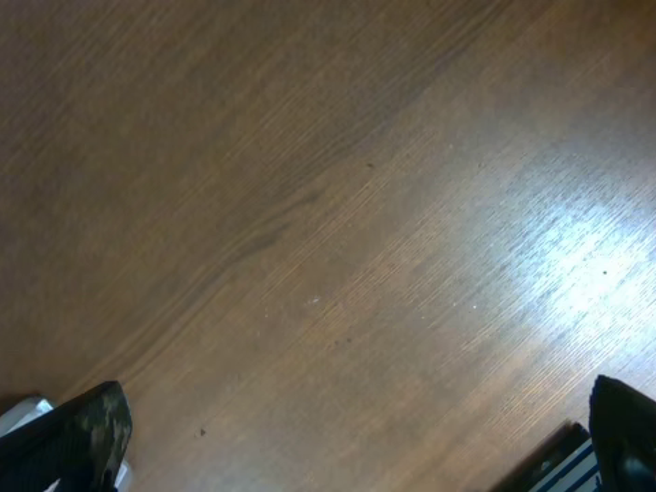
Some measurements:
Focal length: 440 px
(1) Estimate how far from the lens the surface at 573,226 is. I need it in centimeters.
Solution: Approximately 36.4 centimeters.
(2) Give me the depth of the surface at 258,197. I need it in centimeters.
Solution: Approximately 35.0 centimeters.
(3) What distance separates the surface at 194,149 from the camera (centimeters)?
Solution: Approximately 34.2 centimeters.
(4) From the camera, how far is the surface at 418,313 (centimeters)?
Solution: Approximately 37.4 centimeters.
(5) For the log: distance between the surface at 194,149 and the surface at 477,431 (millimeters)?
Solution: Approximately 344 millimeters.
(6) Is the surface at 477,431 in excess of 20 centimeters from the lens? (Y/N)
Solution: Y.
